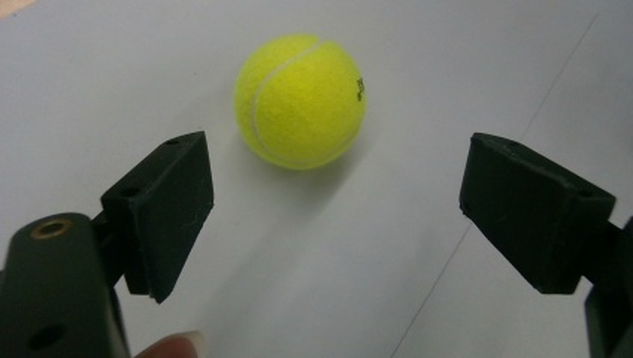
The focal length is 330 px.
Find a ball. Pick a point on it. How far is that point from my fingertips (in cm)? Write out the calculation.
Where the fingertips would meet: pixel (330, 165), depth ≈ 10.8 cm
Ball: pixel (299, 100), depth ≈ 13.4 cm
Forward = object depth - fingertip depth = 13.4 - 10.8 = 2.6 cm
Right of the fingertips ≈ -1.2 cm
Down from the fingertips ≈ -2.8 cm
Straight-line distance = √(forward² + right² + down²) = √(2.6² + (-1.2)² + (-2.8)²) = 4.0 cm
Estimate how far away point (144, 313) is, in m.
0.145
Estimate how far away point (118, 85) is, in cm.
19.0
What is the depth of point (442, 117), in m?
0.217
